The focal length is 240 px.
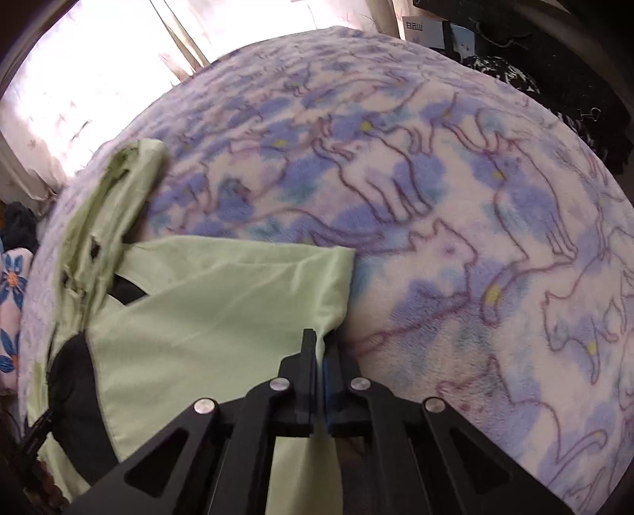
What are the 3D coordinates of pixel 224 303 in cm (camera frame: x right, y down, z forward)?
(-5.6, 1.8, 13.8)

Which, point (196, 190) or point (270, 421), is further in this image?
point (196, 190)

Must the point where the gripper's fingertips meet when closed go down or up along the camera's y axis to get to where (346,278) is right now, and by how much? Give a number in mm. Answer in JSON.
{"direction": "up", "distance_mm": 34}

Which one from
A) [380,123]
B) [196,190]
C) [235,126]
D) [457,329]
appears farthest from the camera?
[235,126]

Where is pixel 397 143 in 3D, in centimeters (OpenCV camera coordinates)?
(6.4, -10.5, 16.9)

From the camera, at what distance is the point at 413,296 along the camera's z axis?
12.1 cm

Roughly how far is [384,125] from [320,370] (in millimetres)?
200

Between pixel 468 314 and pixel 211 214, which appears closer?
pixel 468 314

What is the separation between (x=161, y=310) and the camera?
0.484 ft

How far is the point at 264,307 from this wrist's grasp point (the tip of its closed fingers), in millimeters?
35

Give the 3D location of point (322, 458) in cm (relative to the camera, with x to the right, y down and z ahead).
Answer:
(0.2, 8.2, 8.5)

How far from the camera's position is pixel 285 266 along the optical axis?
140 millimetres

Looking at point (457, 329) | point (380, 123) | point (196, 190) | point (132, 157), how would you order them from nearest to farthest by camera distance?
1. point (457, 329)
2. point (380, 123)
3. point (196, 190)
4. point (132, 157)

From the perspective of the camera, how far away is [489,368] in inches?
3.63

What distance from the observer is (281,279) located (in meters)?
0.136

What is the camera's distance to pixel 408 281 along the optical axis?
0.411 ft

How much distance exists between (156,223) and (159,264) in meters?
0.066

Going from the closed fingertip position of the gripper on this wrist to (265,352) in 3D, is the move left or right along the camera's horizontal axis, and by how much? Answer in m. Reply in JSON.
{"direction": "left", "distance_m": 0.029}

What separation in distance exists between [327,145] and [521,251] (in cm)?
17.2

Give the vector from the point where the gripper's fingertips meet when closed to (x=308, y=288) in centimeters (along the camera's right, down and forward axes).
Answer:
(-0.6, -2.9, 0.1)

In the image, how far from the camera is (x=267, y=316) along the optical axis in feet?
0.424

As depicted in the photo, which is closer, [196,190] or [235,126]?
[196,190]

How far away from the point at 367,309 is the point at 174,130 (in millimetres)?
418

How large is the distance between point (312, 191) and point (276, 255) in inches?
2.26

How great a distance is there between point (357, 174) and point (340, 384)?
14.4 centimetres

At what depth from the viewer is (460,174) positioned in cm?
14.1

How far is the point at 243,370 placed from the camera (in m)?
0.119
